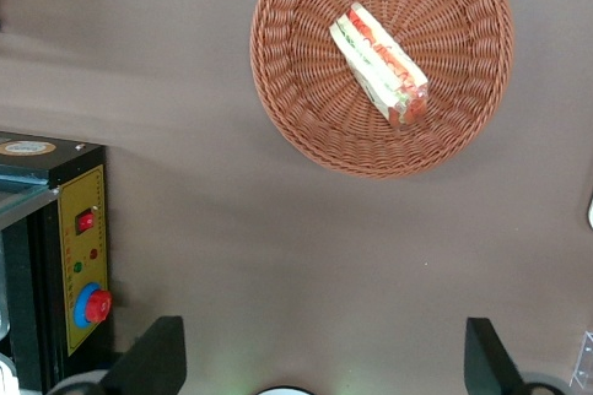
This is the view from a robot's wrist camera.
- Which is closest to the gripper fingers — the basket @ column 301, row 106 or the sandwich?
= sandwich
